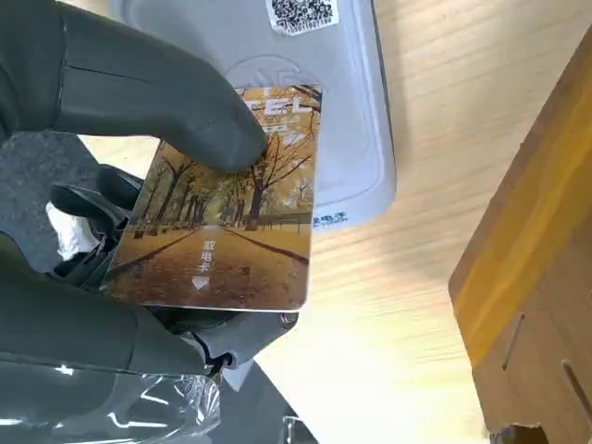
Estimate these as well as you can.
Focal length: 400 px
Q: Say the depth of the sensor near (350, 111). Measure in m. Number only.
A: 0.158
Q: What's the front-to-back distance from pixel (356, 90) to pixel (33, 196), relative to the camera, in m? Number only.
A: 0.941
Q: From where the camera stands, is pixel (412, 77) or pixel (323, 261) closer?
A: pixel (412, 77)
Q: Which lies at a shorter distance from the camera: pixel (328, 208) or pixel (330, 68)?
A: pixel (330, 68)
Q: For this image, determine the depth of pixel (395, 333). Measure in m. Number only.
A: 0.276
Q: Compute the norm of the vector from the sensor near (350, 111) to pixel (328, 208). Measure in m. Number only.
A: 0.043
